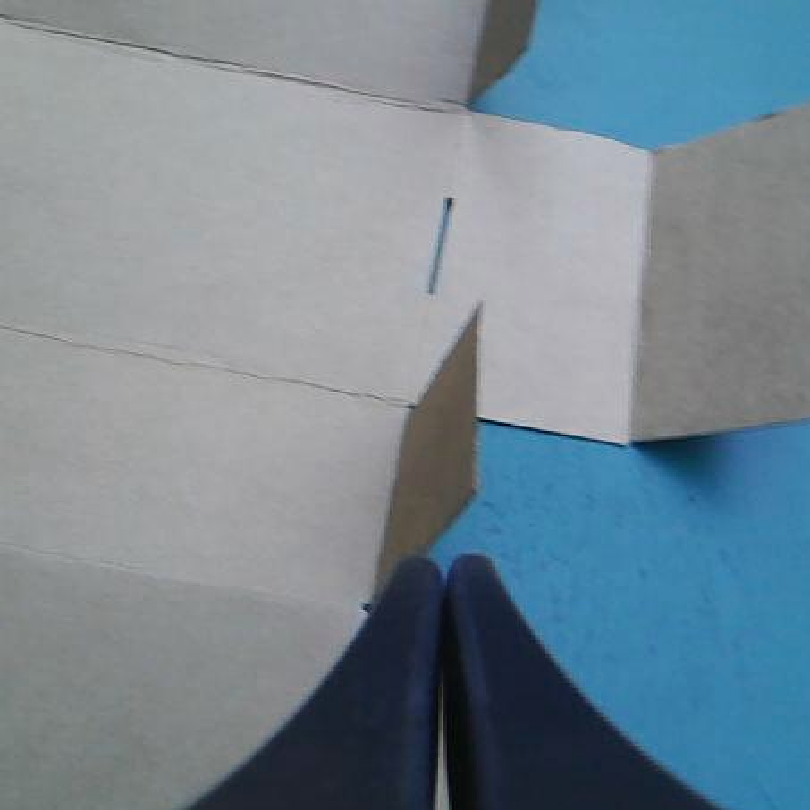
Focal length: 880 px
hand lateral shift for the box near x=126, y=235: Left: 14.6 centimetres
the box near x=126, y=235 forward offset from fingertips along the gripper's axis: 31.8 centimetres
